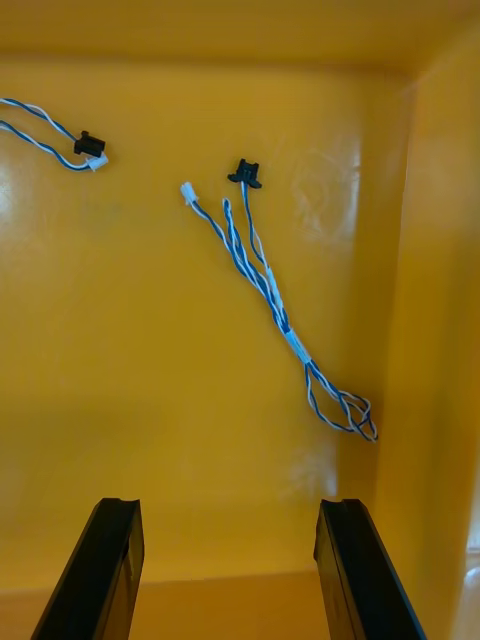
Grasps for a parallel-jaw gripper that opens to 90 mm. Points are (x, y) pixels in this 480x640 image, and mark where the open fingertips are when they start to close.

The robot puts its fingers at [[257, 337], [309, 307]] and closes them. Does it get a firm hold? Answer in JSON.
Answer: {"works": true}

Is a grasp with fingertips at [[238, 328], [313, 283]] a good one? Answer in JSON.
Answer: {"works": true}

